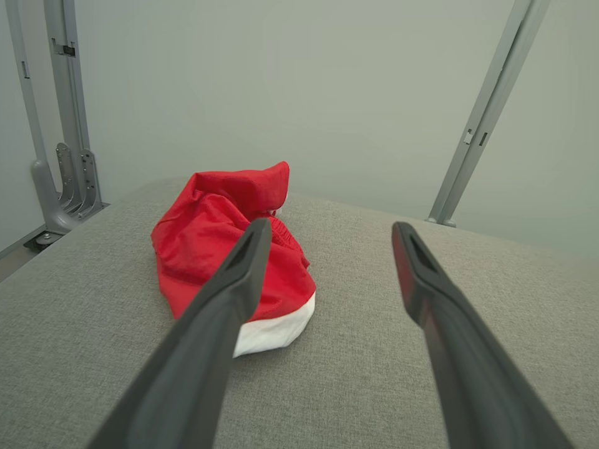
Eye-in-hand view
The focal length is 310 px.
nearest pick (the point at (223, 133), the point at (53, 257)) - the point at (53, 257)
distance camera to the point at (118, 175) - 75.4 centimetres
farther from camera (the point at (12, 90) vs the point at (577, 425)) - the point at (12, 90)
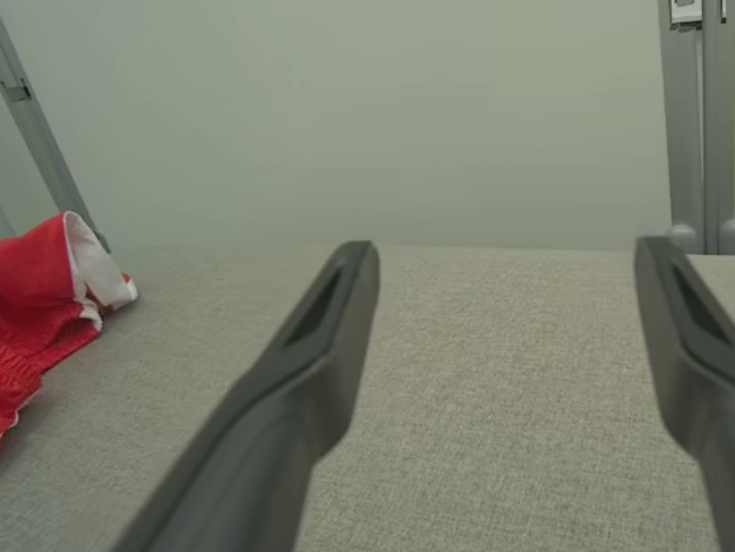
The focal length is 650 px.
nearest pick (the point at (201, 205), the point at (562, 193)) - the point at (562, 193)
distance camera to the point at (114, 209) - 104.0 centimetres
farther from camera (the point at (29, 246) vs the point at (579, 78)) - the point at (579, 78)
